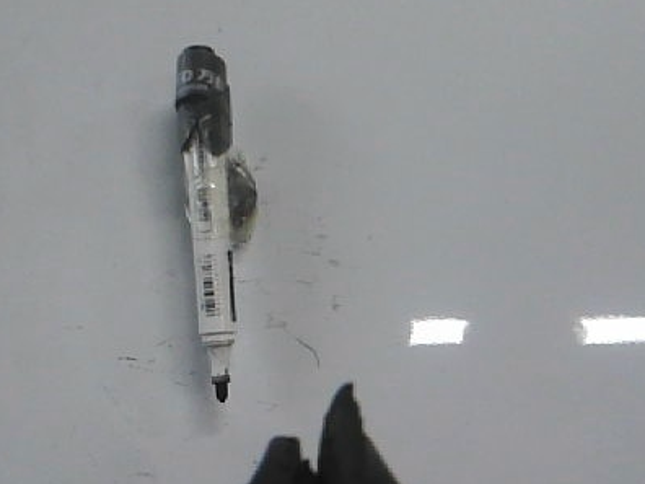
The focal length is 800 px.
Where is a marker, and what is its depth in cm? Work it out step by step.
Location: (215, 167)
Edges: (206, 46), (233, 343)
Apparent span = sqrt((233 - 206)^2 + (343 - 46)^2) = 298 px
Real span: about 11.5 cm
Distance from the camera = focal length * real span / apparent span = 800 * 11.5 / 298 = 30.9 cm
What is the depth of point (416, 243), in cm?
32.9
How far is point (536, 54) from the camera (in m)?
0.338
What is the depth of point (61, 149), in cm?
33.9
